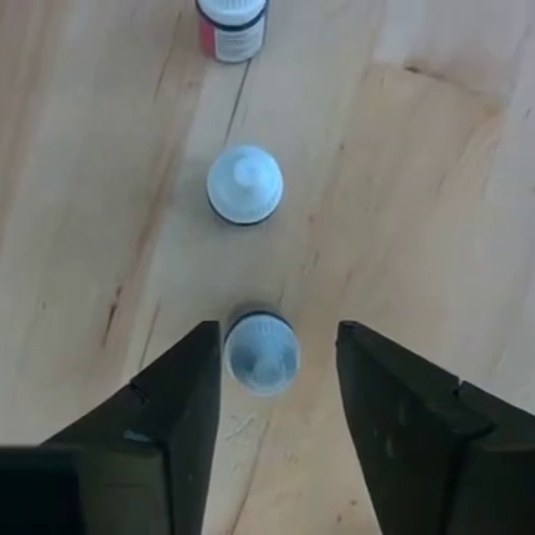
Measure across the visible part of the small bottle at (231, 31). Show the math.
True size ≈ 1.7 cm
Edge pixels: (199, 31), (263, 31)
Size in pixels = 263 − 199 = 64 px
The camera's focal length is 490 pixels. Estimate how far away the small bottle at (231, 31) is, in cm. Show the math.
Depth = focal length × true size / size in pixels = 490 × 1.7 / 64 = 13.0 cm
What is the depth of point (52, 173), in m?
0.141
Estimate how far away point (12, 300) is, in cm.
14.2
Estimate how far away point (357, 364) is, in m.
0.097
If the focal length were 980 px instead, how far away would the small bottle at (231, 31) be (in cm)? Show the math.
Depth = focal length × true size / size in pixels = 980 × 1.7 / 64 = 26.0 cm
